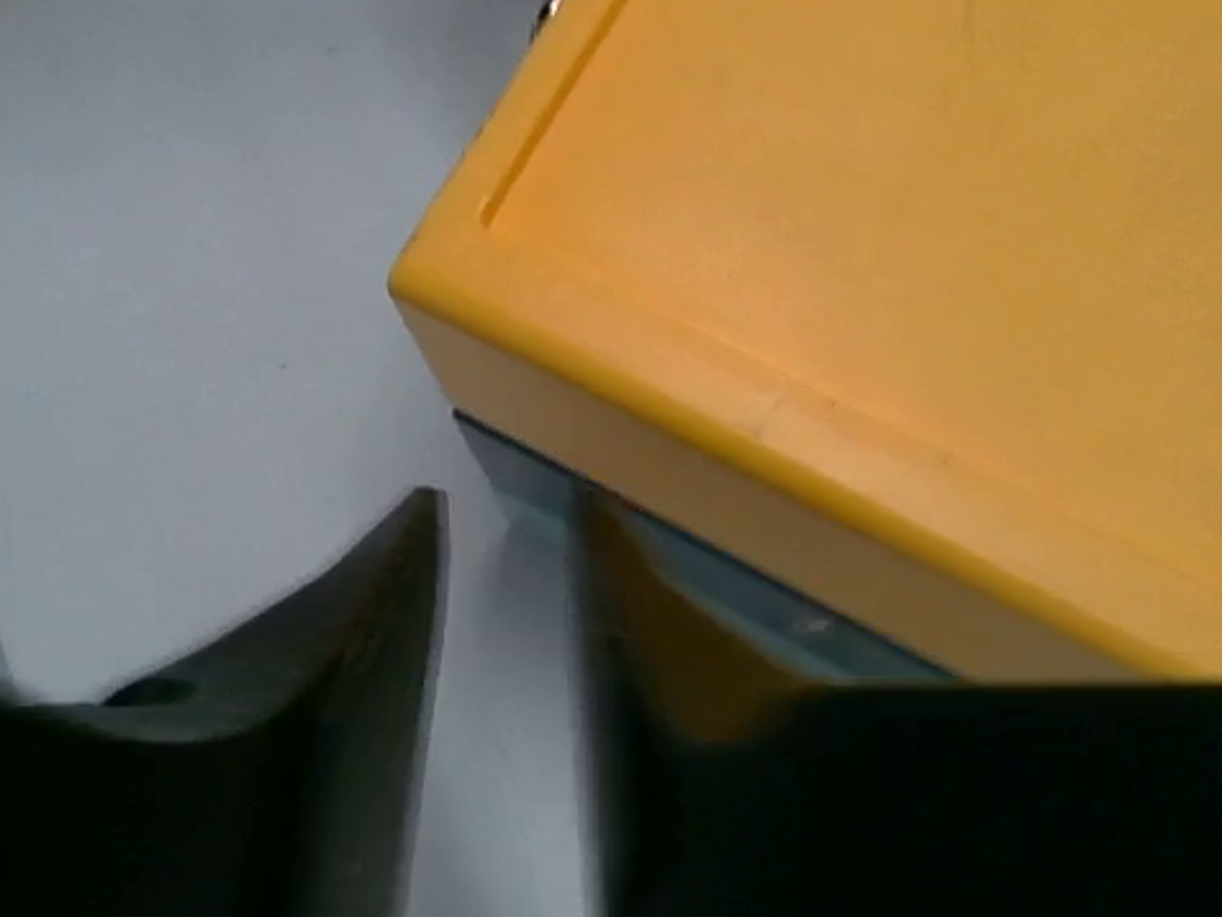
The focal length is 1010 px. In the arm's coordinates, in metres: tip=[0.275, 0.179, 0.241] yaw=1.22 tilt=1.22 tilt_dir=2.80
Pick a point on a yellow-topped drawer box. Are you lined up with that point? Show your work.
Yellow-topped drawer box: at (902, 227)
Where the gripper would land if lowered vertically: (547, 650)
Error right in the picture ≈ 0.060 m
Error up in the picture ≈ 0.043 m
Picture right, in the arm's axes = (cos(yaw), sin(yaw)) = (cos(1.22), sin(1.22)) = (0.344, 0.939)
Picture up, in the arm's axes = (-sin(yaw), cos(yaw)) = (-0.939, 0.344)
Move = error right × picture right + error up × picture up = 0.060 × (0.344, 0.939) + 0.043 × (-0.939, 0.344) = (-0.020, 0.071) m
New position = tip + move = (0.275, 0.179) + (-0.020, 0.071) = (0.255, 0.250) m
Distance to move = √((-0.020)² + 0.071²) = 0.074 m
Lined up (within 0.02 m)? 0.074 ≥ 0.02, so no
